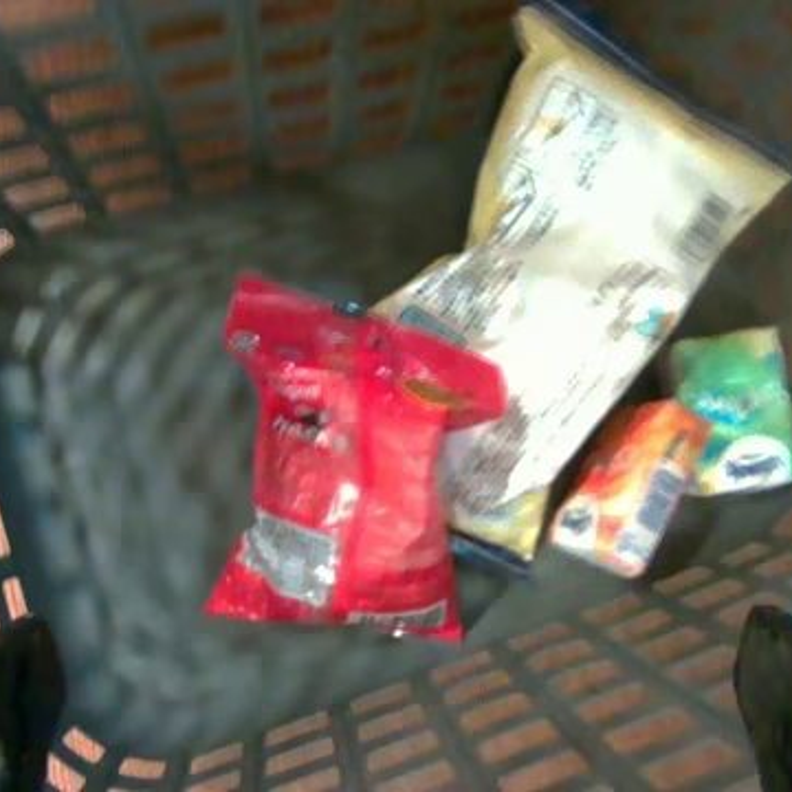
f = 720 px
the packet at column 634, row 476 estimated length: 77 millimetres
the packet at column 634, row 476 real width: 42 millimetres
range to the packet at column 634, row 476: 300 millimetres
